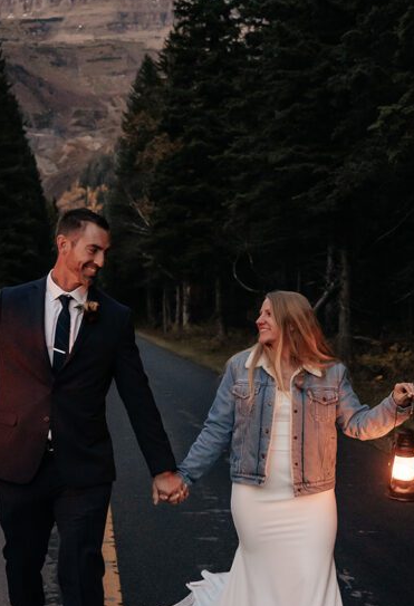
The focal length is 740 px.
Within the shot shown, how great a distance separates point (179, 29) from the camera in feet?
115

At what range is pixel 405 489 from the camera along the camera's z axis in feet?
12.6

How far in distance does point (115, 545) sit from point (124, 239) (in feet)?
150

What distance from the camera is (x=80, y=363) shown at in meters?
3.61

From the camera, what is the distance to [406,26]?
10617 millimetres

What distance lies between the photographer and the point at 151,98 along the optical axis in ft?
165

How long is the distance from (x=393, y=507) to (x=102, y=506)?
4869 mm

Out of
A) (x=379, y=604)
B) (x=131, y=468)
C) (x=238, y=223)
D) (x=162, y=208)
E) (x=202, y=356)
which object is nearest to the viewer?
(x=379, y=604)

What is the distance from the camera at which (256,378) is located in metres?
3.84

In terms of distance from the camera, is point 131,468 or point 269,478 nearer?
point 269,478

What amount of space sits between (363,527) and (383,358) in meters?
10.2

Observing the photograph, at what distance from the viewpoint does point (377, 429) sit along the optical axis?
3763 mm

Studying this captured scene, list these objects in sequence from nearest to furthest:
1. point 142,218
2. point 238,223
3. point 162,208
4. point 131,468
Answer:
point 131,468 → point 238,223 → point 162,208 → point 142,218

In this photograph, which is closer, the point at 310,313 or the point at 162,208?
the point at 310,313

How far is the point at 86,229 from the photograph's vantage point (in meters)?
3.58

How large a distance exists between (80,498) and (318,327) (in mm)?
1479

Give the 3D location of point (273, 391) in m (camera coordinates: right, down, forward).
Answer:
(0.34, 0.46, 3.81)

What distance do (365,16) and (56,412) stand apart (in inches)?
438

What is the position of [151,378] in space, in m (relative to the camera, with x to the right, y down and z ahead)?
(-1.50, 2.03, 19.50)

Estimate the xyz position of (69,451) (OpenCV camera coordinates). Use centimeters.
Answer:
(-67, 73, 355)

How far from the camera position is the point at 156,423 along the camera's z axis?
388 cm

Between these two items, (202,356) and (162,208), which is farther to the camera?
(162,208)

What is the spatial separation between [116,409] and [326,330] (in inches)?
472
